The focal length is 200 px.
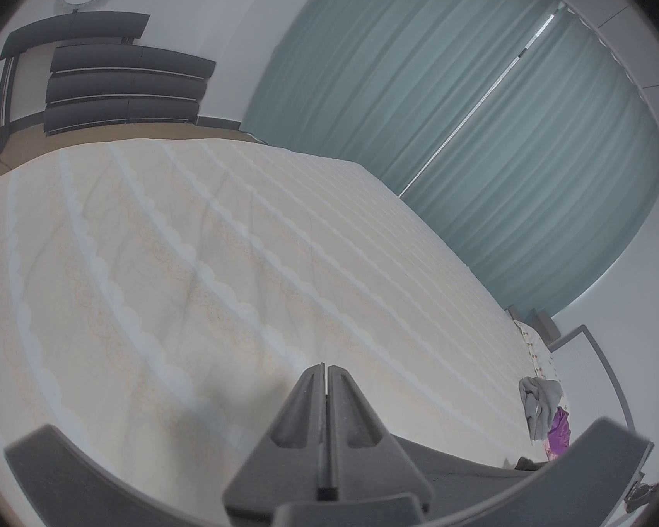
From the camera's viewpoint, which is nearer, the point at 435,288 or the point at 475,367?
the point at 475,367

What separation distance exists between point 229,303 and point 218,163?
261 millimetres

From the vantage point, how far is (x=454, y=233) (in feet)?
4.289

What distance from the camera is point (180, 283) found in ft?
0.471

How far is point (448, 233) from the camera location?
1328mm

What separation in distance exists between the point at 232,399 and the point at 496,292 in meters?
1.885

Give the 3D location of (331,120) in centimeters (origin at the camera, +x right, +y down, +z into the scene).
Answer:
(1.5, -111.5, 136.7)

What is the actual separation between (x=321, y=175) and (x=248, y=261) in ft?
1.399

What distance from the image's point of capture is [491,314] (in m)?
0.703

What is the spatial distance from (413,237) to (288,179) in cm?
46.3

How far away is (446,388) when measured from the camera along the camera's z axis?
0.788 feet

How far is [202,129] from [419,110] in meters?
1.711

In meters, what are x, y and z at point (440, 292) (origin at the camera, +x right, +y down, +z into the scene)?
(0.279, 0.073, 0.464)

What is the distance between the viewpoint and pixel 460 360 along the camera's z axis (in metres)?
0.312

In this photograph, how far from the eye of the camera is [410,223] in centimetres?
81.1

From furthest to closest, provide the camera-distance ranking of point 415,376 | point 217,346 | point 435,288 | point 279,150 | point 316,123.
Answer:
1. point 316,123
2. point 279,150
3. point 435,288
4. point 415,376
5. point 217,346

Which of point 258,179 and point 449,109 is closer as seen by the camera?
point 258,179

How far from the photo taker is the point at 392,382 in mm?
199

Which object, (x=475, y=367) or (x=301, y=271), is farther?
(x=475, y=367)

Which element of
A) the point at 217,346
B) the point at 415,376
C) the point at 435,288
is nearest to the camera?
the point at 217,346

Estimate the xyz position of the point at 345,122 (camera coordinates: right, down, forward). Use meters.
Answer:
(0.119, -1.066, 1.332)

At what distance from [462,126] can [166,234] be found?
1.588 metres

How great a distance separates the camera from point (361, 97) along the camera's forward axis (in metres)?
1.202
